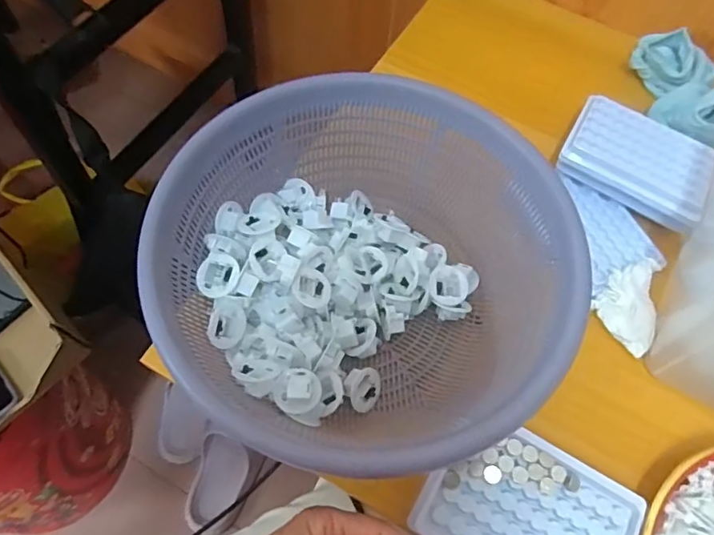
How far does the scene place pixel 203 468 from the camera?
31.77 inches

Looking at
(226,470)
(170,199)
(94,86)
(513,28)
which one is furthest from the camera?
(94,86)

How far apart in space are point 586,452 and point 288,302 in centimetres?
25.6

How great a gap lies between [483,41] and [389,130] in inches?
10.15

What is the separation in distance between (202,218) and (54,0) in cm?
32.7

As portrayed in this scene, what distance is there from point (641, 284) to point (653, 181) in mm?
93

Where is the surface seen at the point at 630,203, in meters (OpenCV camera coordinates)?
(0.255, -0.060, 0.501)

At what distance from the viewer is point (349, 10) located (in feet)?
2.575

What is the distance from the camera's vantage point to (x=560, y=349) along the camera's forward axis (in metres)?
0.329

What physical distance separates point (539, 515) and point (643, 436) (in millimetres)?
121

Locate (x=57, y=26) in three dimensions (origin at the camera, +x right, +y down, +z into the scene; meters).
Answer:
(-0.308, -0.247, 0.546)

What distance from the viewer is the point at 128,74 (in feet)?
3.569

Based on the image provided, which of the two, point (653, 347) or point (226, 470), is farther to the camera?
point (226, 470)

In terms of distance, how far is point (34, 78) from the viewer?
0.540 metres

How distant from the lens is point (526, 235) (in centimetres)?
40.1

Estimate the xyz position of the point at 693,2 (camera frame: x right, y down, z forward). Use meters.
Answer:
(0.356, -0.280, 0.569)

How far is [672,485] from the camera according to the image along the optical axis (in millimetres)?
379

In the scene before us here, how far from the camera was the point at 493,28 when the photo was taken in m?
0.627

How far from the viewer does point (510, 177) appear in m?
0.405

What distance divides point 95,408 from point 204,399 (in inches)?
20.39

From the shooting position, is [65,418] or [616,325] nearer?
[616,325]

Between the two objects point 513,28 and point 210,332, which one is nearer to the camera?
point 210,332

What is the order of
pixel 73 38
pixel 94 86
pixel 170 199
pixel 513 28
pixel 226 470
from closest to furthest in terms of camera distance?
pixel 170 199 → pixel 73 38 → pixel 513 28 → pixel 226 470 → pixel 94 86
